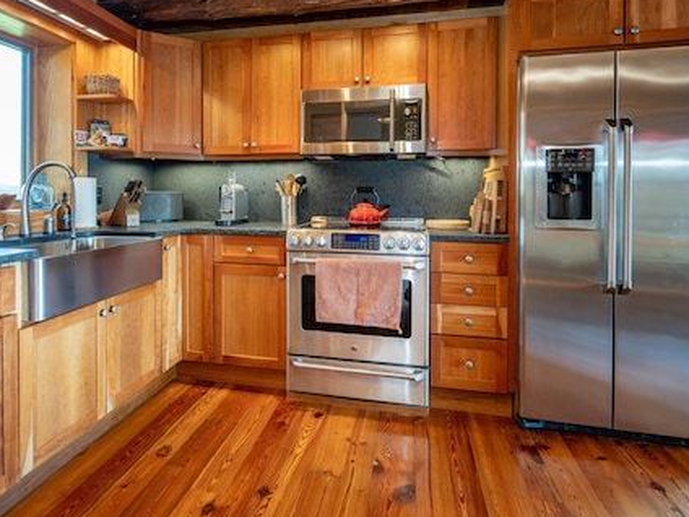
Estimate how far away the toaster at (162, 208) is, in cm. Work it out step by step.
Edges: (140, 206), (183, 206)
Physical size ≈ 30.8 cm
Size in pixels = 183 - 140 = 43 px
Focal length ≈ 470 px
Depth = focal length · physical size / size in pixels = 470 · 30.8 / 43 = 336.7 cm
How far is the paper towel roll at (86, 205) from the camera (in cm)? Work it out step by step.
Edges: (84, 176), (85, 228)
Physical size ≈ 31.1 cm
Size in pixels = √((85 - 84)² + (228 - 176)²) = 52 px
Depth = focal length · physical size / size in pixels = 470 · 31.1 / 52 = 281.1 cm
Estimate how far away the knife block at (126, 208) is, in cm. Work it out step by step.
Edges: (123, 193), (123, 227)
Physical size ≈ 21.5 cm
Size in pixels = 227 - 193 = 34 px
Depth = focal length · physical size / size in pixels = 470 · 21.5 / 34 = 297.2 cm
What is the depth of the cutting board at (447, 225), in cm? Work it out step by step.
Edges: (425, 224), (469, 224)
Physical size ≈ 28.2 cm
Size in pixels = 469 - 425 = 44 px
Depth = focal length · physical size / size in pixels = 470 · 28.2 / 44 = 301.2 cm
